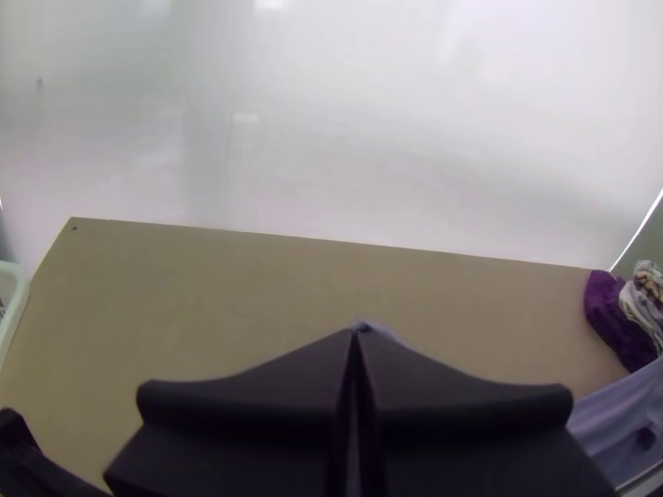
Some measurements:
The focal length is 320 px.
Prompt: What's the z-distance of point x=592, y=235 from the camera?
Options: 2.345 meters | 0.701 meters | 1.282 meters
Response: 0.701 meters

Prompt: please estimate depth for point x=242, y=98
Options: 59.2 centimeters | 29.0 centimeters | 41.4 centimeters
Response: 41.4 centimeters

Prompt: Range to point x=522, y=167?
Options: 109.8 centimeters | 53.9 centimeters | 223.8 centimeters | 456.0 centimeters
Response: 53.9 centimeters

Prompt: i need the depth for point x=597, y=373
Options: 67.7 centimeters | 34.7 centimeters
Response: 34.7 centimeters

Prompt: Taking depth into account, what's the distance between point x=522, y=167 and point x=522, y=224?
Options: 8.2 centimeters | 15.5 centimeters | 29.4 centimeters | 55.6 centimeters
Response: 15.5 centimeters

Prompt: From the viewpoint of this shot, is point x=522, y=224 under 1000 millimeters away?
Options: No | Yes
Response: Yes

